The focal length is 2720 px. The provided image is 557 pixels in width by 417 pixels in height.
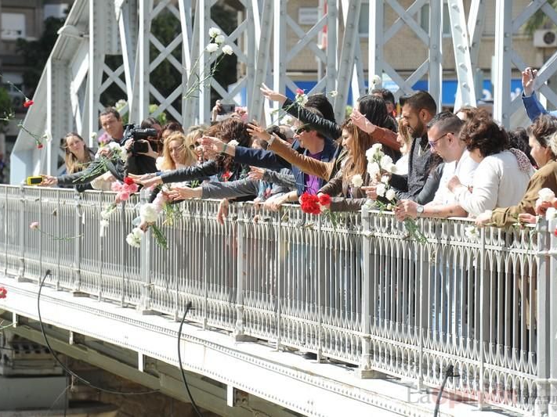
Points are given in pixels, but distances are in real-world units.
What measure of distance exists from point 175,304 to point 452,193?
794 cm

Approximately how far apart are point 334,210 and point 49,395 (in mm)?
23772

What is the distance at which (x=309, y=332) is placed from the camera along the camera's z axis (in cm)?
1798

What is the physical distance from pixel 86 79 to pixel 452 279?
102 ft

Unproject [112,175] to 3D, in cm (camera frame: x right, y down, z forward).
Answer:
(-152, -30, 2491)

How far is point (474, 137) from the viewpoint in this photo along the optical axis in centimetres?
1473

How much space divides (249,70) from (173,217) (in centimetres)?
1439

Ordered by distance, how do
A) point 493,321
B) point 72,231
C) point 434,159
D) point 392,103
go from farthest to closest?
1. point 72,231
2. point 392,103
3. point 434,159
4. point 493,321

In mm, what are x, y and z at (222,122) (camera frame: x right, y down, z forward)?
(-412, -630, 19925)

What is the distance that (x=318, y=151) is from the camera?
737 inches

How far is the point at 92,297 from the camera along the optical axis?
27.1m

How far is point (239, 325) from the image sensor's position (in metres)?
20.0

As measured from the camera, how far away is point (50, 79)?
149ft

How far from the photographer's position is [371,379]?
1620 cm

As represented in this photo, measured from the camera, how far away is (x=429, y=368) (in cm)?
1513

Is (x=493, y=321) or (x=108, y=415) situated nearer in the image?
(x=493, y=321)

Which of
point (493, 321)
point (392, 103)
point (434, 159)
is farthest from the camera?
point (392, 103)

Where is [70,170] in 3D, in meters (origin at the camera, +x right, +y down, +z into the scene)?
(-2.25, -0.42, 29.48)

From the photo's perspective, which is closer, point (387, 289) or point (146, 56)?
point (387, 289)

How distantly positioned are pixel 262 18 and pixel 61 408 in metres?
8.75

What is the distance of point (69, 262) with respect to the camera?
2822 cm

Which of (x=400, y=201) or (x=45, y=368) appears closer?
(x=400, y=201)

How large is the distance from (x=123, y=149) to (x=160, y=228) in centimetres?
144
